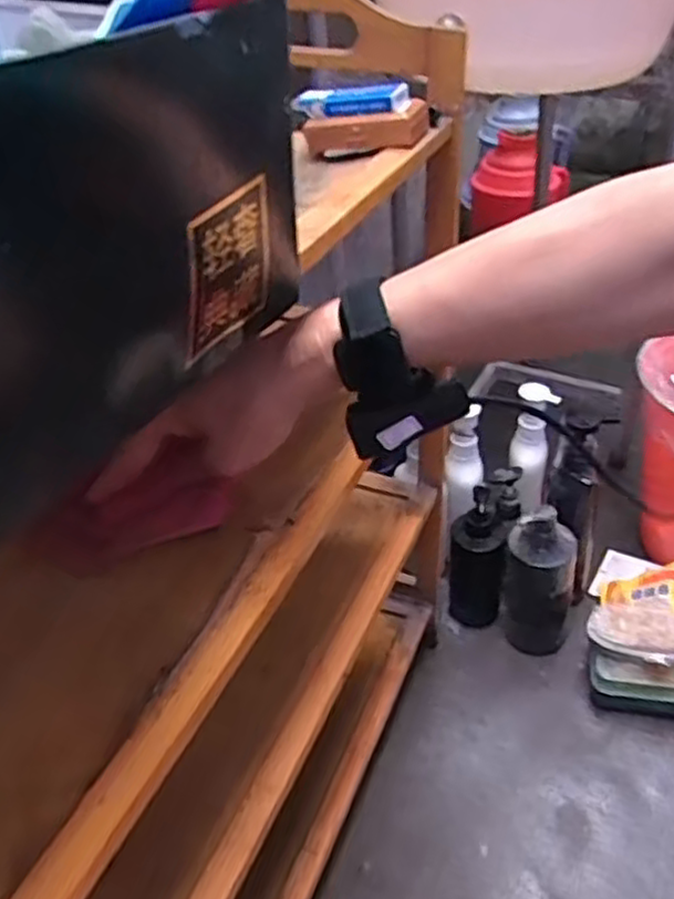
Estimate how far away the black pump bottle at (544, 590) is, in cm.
90.1
